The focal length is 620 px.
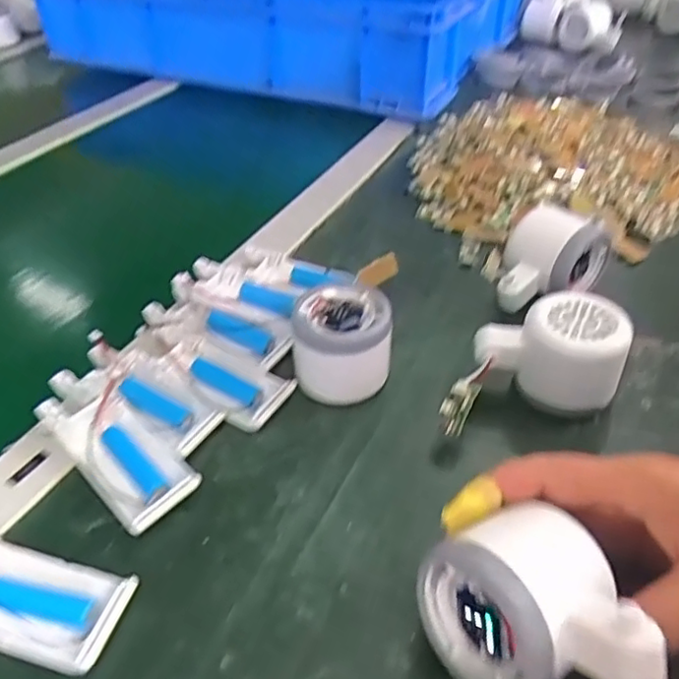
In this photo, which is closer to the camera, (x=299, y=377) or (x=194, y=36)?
(x=299, y=377)

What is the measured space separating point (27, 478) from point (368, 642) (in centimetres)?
20.1

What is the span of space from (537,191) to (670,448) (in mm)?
270

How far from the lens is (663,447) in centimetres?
36.2

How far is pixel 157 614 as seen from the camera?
0.283 metres

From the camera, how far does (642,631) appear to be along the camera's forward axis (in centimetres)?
20.1

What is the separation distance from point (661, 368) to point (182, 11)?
662 mm

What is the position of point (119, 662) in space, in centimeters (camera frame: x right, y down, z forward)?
(-9.4, 13.8, 26.7)

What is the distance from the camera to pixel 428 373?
0.413 metres

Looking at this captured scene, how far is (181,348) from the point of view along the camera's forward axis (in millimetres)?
408

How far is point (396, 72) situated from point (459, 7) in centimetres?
11.8

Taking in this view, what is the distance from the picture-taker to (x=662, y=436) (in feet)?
1.193

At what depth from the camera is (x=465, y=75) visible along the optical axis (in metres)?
0.790

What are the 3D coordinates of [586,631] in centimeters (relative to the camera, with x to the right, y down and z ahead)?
(8.2, 9.7, 20.8)

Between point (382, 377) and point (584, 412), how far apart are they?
11.9cm

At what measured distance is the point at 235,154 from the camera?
2.823ft

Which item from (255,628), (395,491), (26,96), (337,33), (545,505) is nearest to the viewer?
(545,505)

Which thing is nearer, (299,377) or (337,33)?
(299,377)

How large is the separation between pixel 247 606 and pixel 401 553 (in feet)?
0.254

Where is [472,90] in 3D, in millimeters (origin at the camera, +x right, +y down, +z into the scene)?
(172, -322, 806)

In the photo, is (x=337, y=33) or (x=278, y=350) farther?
(x=337, y=33)

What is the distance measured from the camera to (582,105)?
2.334 feet

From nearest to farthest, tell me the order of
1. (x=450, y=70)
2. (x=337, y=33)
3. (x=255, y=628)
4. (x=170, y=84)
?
(x=255, y=628)
(x=337, y=33)
(x=450, y=70)
(x=170, y=84)
